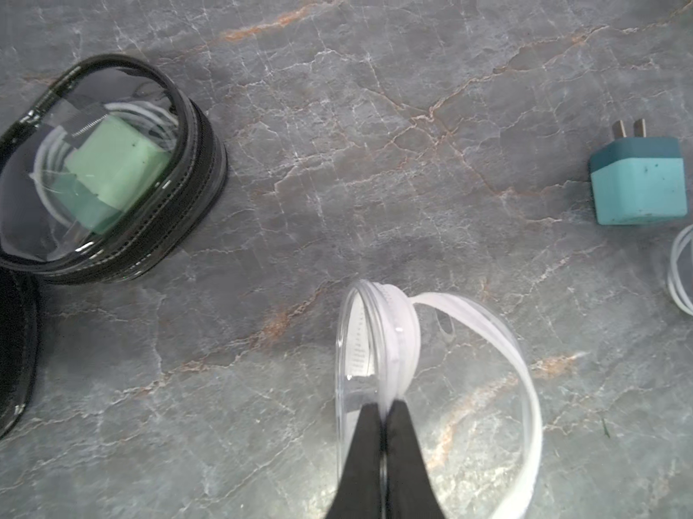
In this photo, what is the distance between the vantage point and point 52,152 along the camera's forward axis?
158mm

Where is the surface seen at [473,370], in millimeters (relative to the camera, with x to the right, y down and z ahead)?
(75, 61, 166)

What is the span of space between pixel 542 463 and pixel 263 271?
7.57 inches

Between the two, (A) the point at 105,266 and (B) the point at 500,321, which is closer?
(A) the point at 105,266

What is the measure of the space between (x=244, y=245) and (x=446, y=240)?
0.119 m

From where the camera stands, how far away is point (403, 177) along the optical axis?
7.03 inches

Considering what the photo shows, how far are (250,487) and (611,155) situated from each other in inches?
10.68

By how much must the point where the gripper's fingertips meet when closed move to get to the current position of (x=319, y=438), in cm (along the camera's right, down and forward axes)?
(-2.4, 4.2, 6.8)

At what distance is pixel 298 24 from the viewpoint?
7.46 inches

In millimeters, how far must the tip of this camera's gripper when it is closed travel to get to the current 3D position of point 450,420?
92

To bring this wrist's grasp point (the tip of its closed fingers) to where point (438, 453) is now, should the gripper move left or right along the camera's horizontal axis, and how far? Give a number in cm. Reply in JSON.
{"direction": "right", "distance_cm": 4.2}

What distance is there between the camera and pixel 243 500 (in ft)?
0.527

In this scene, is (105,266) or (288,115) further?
(288,115)

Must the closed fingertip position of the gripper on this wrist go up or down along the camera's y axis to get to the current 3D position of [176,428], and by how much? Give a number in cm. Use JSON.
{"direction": "down", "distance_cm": 3.4}

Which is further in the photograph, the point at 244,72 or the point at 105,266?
the point at 244,72

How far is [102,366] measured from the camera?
0.168m

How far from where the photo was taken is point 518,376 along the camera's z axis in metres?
0.165

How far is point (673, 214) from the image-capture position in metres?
0.150

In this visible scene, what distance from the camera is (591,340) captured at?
167mm

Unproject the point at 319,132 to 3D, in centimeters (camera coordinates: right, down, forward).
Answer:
(-1.6, -7.3, 18.2)

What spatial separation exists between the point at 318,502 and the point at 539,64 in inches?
10.02

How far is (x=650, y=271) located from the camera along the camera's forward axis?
17.1 cm

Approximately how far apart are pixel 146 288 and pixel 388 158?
0.508ft

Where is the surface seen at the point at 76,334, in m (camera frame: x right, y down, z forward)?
(-0.141, 0.037, 0.170)

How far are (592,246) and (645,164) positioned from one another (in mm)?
51
